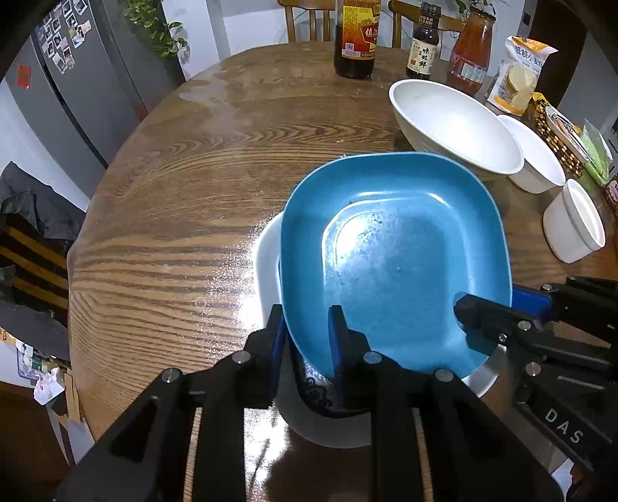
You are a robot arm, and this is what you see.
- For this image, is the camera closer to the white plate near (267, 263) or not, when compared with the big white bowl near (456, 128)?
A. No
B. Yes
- B.
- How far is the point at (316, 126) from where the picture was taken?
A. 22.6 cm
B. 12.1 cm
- A.
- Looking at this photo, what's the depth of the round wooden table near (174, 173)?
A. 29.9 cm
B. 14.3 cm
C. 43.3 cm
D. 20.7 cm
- D.
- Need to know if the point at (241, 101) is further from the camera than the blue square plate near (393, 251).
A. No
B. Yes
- B.
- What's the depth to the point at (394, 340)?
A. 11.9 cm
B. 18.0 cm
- A.
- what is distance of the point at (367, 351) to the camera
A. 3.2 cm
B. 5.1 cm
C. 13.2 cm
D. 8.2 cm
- D.
